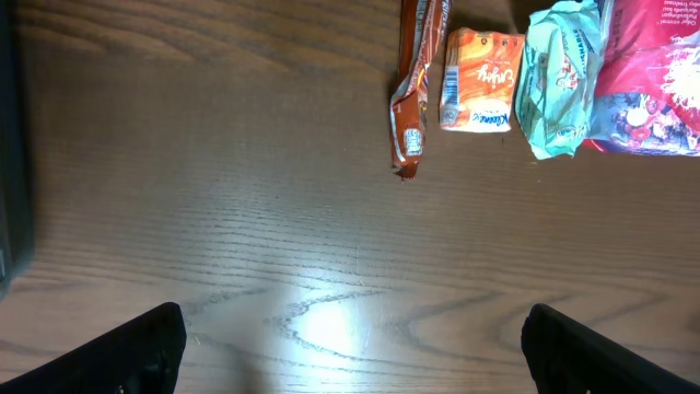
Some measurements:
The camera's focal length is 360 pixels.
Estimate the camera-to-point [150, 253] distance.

Approx. 29 cm

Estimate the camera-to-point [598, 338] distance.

Approx. 7 cm

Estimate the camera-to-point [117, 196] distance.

Approx. 28 cm

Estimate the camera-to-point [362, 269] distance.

Approx. 32 cm

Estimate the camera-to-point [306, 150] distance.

Approx. 29 cm

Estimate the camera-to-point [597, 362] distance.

Approx. 7 cm

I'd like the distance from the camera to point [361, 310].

Approx. 33 cm

